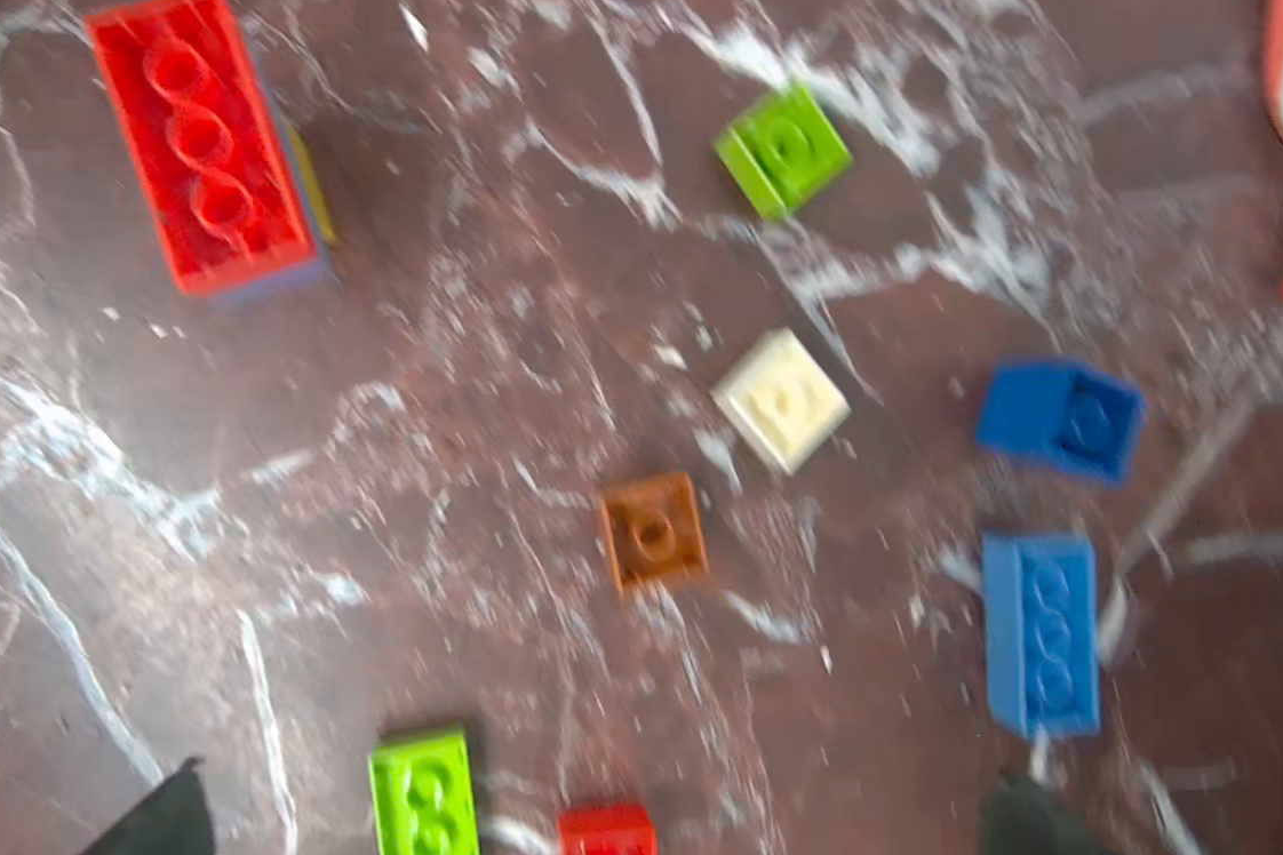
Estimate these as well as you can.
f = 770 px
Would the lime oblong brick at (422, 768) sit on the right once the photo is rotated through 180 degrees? Yes
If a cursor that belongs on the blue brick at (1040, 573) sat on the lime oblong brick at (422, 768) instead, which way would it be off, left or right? Left
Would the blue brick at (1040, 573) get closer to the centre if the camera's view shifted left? No
